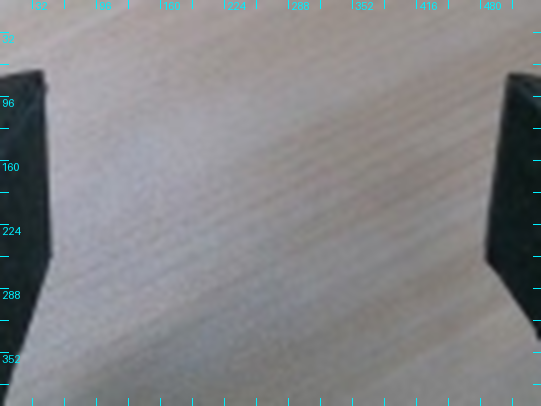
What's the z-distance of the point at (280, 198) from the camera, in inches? ~5.6 inches
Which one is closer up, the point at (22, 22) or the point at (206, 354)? the point at (206, 354)
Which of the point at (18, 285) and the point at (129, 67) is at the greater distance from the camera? the point at (129, 67)
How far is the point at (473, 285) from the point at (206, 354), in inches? ~1.7 inches
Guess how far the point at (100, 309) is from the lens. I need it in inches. ~5.2 inches
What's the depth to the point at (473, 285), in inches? ~5.5 inches
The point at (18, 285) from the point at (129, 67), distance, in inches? ~2.7 inches
